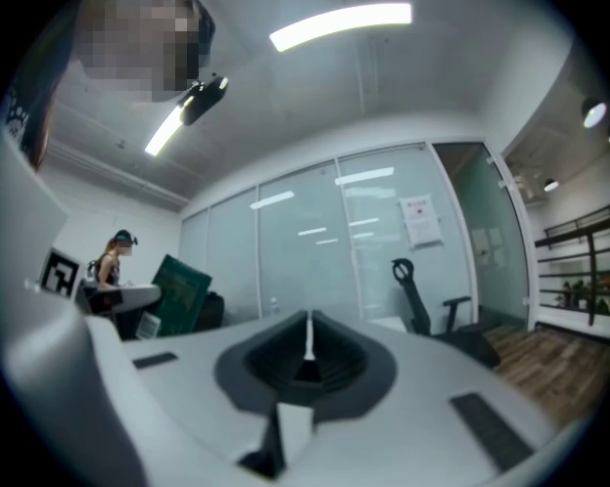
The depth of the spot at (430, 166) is 1.1 meters.
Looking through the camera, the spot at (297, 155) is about 1.8 meters away.
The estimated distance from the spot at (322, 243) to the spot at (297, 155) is 1.2 meters.
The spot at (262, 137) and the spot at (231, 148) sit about 0.8 meters from each other.
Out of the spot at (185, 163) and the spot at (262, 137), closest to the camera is the spot at (262, 137).
